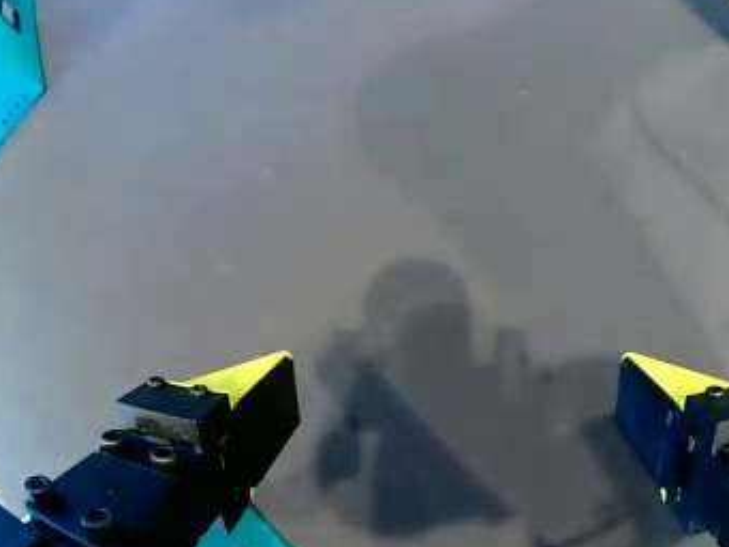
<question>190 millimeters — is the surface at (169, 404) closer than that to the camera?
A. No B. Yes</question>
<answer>B. Yes</answer>
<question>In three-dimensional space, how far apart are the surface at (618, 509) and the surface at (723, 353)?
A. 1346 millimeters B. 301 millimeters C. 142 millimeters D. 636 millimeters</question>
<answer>C. 142 millimeters</answer>
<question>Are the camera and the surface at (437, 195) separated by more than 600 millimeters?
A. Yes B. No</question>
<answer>B. No</answer>
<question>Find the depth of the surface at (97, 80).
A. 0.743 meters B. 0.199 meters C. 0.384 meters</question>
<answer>C. 0.384 meters</answer>
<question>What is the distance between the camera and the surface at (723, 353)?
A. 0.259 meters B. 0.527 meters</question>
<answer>A. 0.259 meters</answer>
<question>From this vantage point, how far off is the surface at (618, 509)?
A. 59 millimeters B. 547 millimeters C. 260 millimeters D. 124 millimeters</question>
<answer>C. 260 millimeters</answer>
